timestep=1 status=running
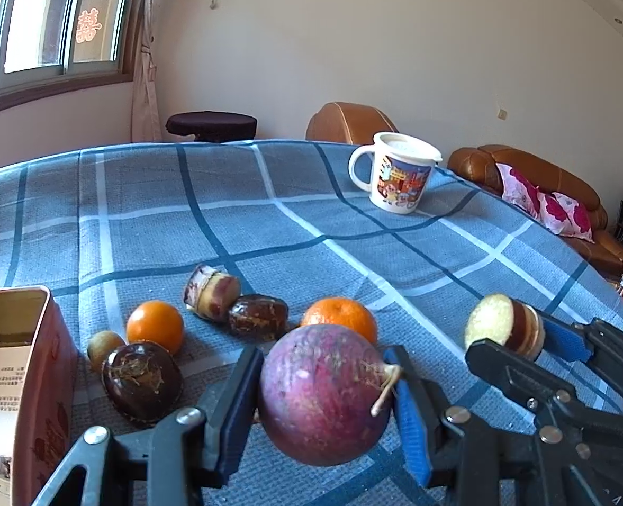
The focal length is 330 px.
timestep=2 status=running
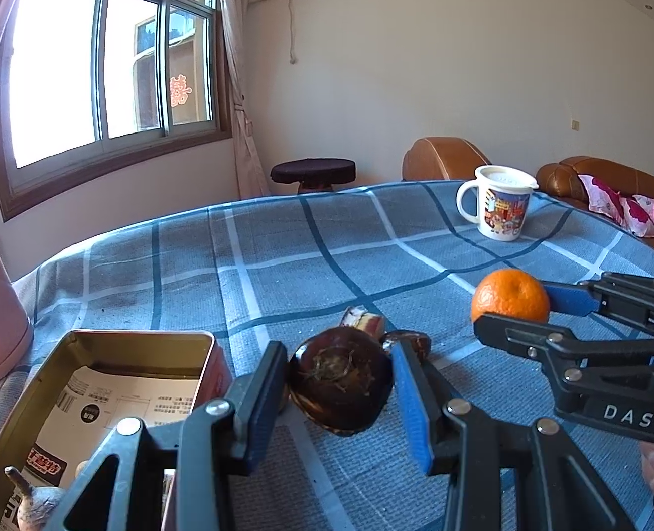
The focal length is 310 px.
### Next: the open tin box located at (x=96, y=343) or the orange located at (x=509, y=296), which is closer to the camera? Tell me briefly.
The orange.

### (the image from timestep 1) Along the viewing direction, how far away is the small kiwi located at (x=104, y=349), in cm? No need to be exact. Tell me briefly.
Maybe 15 cm.

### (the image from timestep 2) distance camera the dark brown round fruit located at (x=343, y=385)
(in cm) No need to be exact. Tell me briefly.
Close to 11 cm.

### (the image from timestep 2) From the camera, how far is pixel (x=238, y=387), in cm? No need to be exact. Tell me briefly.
Estimated at 9 cm.

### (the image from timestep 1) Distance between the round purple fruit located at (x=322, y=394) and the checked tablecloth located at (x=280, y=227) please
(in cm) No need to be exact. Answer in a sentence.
The distance is about 27 cm.

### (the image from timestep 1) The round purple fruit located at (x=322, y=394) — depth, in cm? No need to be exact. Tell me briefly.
9 cm or so.

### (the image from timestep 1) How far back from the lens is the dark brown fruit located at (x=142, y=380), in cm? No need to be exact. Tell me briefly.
Roughly 13 cm from the viewpoint.

